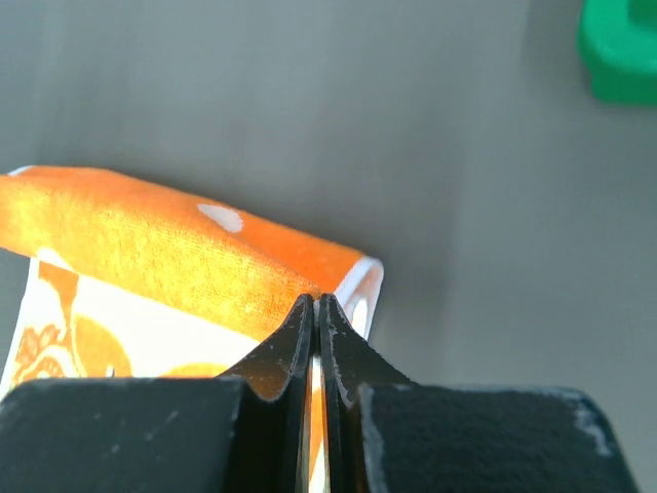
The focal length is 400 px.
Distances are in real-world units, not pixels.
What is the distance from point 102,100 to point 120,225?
14.3 cm

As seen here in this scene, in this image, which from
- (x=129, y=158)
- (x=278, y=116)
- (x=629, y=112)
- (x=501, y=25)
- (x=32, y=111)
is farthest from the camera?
(x=32, y=111)

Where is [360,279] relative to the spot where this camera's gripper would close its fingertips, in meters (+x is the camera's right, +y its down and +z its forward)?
(0.017, -0.007, 0.022)

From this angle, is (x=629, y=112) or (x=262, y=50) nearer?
(x=629, y=112)

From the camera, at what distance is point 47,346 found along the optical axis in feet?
0.904

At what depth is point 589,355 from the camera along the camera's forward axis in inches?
6.64

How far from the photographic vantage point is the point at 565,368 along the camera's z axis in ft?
0.563

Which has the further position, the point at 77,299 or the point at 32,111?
the point at 32,111

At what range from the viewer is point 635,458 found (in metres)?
0.161

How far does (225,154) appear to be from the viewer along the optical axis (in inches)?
9.40

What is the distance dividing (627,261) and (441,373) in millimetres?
92

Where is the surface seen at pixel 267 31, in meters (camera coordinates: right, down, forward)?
(-0.036, -0.127, 0.233)

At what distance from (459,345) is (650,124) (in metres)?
0.123

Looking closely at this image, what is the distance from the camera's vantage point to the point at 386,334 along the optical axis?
200 millimetres

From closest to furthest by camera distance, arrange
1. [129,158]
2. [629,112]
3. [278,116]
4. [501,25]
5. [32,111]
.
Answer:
1. [629,112]
2. [501,25]
3. [278,116]
4. [129,158]
5. [32,111]

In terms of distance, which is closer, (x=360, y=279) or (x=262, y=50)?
(x=360, y=279)

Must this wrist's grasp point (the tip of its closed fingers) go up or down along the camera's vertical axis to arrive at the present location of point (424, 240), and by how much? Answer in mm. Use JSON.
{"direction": "up", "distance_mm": 25}

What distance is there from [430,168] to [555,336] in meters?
0.094

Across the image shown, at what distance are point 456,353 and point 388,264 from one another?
53 millimetres

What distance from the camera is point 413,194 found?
198 mm

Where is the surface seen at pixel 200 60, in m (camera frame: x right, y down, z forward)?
(-0.080, -0.118, 0.249)

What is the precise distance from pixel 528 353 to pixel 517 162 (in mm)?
86

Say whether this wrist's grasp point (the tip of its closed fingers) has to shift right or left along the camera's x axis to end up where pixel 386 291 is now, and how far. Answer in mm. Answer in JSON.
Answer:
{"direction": "right", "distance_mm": 33}

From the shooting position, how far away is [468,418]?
0.106 ft

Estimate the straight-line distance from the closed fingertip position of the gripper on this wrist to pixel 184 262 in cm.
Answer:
6.5

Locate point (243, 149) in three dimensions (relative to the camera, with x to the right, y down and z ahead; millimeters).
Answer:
(-49, -59, 234)

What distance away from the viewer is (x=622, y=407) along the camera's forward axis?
0.537 ft
